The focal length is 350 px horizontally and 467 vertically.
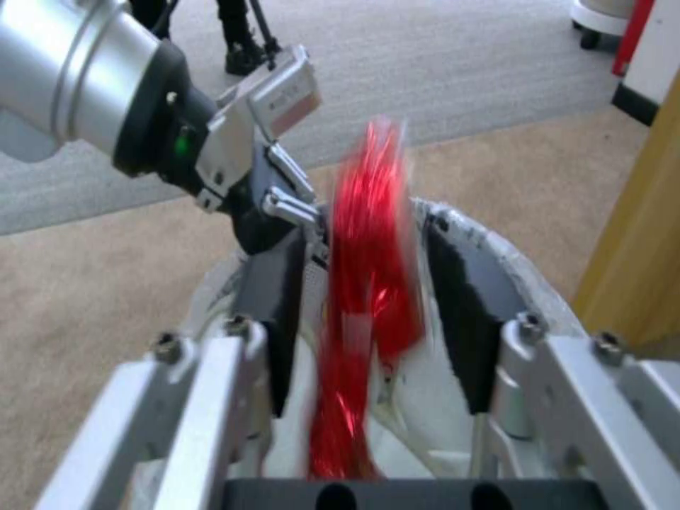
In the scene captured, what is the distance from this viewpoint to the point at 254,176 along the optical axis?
23.5 cm

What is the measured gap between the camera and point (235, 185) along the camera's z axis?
0.232 metres

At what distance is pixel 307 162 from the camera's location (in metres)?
1.005

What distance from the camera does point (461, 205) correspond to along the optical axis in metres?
0.839

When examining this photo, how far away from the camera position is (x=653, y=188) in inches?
14.59
